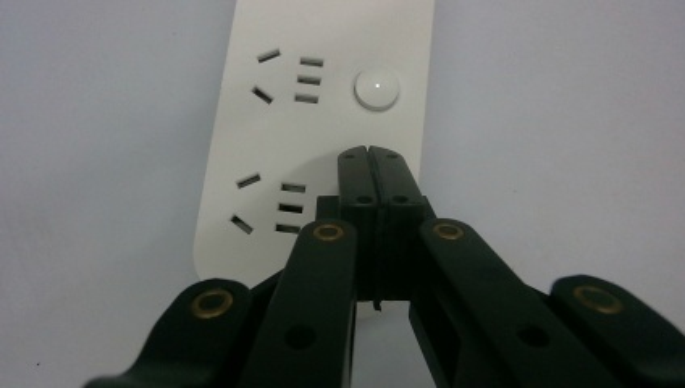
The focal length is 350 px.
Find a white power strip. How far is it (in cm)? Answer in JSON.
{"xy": [327, 70], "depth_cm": 11.7}
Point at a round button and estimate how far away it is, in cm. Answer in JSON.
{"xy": [377, 84], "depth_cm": 11.6}
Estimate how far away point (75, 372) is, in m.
0.130
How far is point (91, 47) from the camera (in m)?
0.149
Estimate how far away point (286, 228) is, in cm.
10.9
